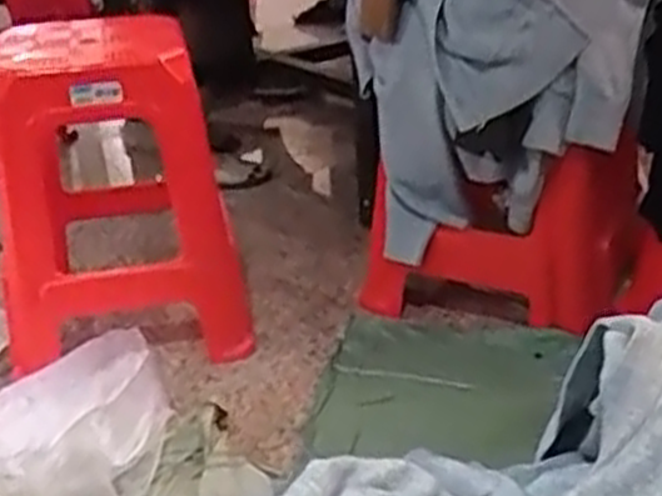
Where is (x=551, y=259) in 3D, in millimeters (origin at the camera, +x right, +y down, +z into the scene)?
(318, 16, 1407)

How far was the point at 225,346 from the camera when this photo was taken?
1410 millimetres

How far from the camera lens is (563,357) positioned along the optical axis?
4.652ft

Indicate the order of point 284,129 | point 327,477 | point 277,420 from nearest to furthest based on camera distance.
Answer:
point 327,477 < point 277,420 < point 284,129

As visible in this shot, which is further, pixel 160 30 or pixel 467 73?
pixel 160 30

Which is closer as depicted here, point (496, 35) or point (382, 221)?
point (496, 35)

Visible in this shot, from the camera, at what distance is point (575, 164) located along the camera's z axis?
1307mm

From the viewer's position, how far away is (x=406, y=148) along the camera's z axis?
1.41 metres

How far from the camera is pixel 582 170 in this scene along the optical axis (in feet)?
4.31

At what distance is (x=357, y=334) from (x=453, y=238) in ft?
0.68

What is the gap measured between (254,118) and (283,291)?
87.3 cm

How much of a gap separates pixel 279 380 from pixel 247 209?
524 millimetres

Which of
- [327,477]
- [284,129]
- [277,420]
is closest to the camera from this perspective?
[327,477]

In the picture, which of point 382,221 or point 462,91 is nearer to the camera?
point 462,91

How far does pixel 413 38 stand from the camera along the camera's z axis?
1313mm

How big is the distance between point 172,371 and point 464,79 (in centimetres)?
60.2

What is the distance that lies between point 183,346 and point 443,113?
1.744 ft

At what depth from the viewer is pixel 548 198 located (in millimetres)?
1352

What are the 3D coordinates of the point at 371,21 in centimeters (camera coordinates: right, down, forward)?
(5.6, -31.5, 138.0)

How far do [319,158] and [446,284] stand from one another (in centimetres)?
90.7

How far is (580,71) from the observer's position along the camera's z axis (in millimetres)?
1272

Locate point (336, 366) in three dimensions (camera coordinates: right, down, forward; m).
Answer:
(0.007, 0.176, 1.455)

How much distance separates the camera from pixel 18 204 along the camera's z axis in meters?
1.32
